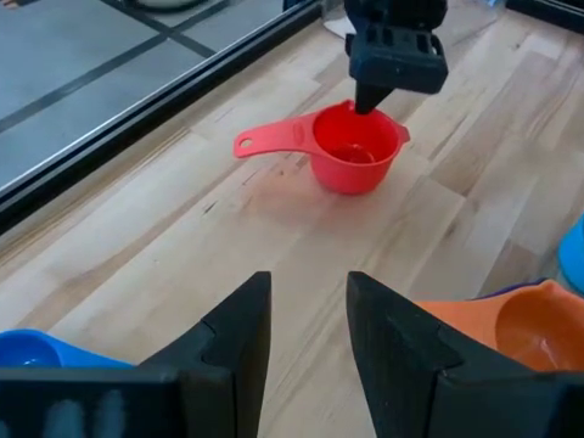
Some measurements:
Query: Depth of pixel (167, 130) from the viewer in inches?
Result: Approximately 14.9 inches.
Query: distance camera pixel (451, 63)
Measure in inches.
Result: Approximately 18.9 inches.
Query: Of pixel (239, 186) and pixel (183, 29), which is a longer way from the camera?
Result: Pixel (183, 29).
Query: Does the gap between the lens and pixel (271, 192) exceed 20 inches?
Result: No.
